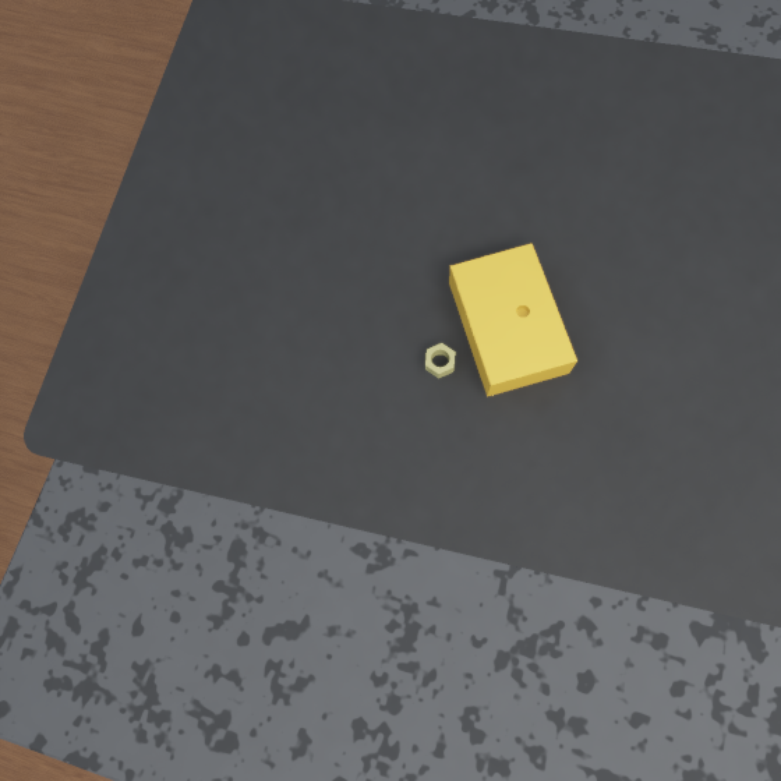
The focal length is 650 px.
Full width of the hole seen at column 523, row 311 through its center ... 0.7 cm
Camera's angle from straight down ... 17 degrees
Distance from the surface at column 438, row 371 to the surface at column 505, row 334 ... 4.2 cm
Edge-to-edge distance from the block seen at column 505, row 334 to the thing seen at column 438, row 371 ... 1.0 cm
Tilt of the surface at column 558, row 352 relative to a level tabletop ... 0 degrees
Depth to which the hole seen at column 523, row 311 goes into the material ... 0.5 cm
